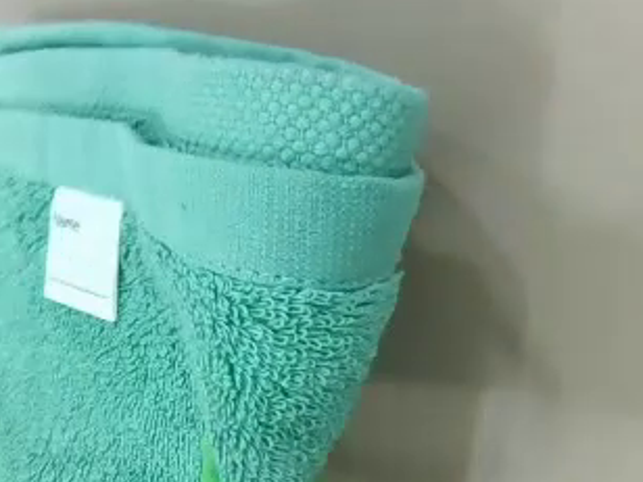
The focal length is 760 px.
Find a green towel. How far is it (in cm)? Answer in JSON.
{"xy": [49, 430], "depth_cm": 19.0}
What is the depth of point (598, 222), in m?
0.17
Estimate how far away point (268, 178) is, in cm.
12.6
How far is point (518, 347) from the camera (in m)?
0.18
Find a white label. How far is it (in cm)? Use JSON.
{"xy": [82, 222], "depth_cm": 18.2}
